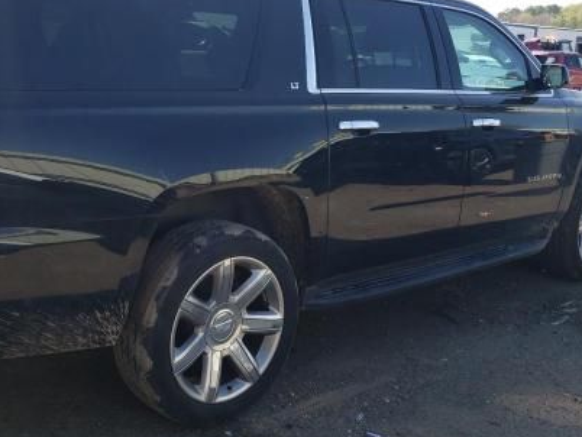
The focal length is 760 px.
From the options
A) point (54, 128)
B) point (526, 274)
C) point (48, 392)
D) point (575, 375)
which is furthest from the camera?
point (526, 274)

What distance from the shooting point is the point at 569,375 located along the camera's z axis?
4.06 meters

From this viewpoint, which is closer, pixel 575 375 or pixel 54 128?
pixel 54 128

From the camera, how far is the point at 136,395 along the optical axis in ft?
10.4

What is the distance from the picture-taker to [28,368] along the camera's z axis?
3.63 metres

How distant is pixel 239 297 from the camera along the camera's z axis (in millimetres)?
3230

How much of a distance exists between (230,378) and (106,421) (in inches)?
22.3

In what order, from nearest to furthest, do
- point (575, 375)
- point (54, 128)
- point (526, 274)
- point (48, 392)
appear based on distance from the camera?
point (54, 128)
point (48, 392)
point (575, 375)
point (526, 274)

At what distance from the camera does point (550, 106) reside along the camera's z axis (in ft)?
16.4

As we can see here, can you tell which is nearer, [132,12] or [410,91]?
[132,12]

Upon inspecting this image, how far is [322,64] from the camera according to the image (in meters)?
3.54

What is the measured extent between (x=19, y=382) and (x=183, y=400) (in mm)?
922

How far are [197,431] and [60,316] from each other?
0.86 m

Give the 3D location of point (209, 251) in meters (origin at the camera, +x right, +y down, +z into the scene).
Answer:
(-0.33, 0.13, 3.04)

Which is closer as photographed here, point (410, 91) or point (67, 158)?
point (67, 158)

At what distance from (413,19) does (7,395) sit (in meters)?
2.84

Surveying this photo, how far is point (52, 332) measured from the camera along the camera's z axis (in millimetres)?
2731

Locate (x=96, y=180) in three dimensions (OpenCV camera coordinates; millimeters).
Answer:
(-699, -137, 2664)

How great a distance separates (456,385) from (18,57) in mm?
2573

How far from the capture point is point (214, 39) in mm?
3165

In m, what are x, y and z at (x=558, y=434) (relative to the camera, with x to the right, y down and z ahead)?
(1.15, 0.93, 3.44)

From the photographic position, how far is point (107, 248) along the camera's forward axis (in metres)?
2.76

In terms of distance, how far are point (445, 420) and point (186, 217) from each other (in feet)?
4.82
